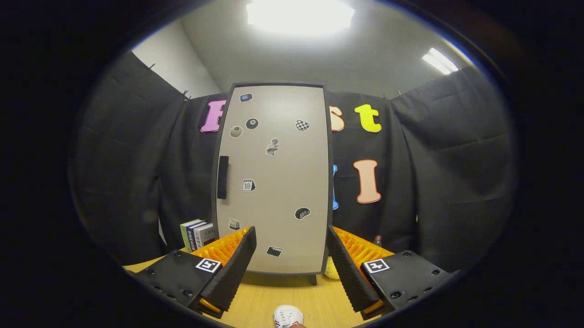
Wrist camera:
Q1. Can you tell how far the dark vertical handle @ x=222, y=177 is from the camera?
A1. 424 mm

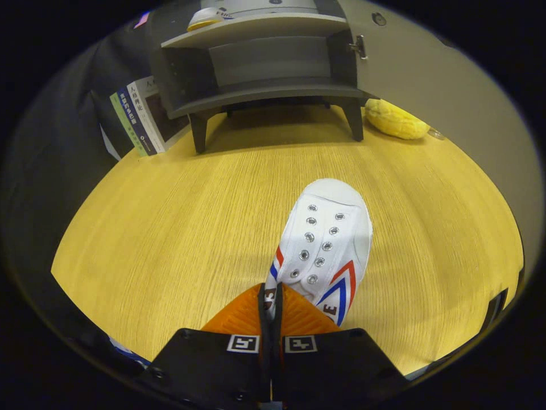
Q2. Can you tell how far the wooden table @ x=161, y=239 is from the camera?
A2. 220 mm

